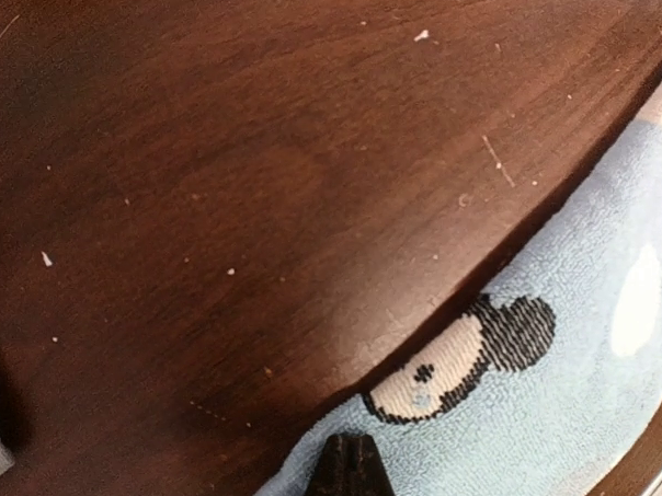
Q: How far off is the spot at pixel column 337, row 405 from whoever took this picture?
(A) 18.1 centimetres
(B) 9.6 centimetres
A: B
Q: Would you say the spot at pixel column 503, row 342 or the spot at pixel column 61, row 65 is farther from the camera?
(A) the spot at pixel column 61, row 65
(B) the spot at pixel column 503, row 342
A: B
Q: Need to know if the spot at pixel column 84, row 139 is further from the camera than the spot at pixel column 579, row 479.
(A) No
(B) Yes
A: A
Q: the depth at the spot at pixel column 183, row 231?
(A) 4.5 centimetres
(B) 8.6 centimetres
(C) 1.2 centimetres
(D) 2.3 centimetres
A: B
Q: How far would I have to move to get from the spot at pixel column 503, row 342 to the spot at pixel column 579, row 479 in a straight line?
(A) 14.0 centimetres
(B) 9.2 centimetres
A: B
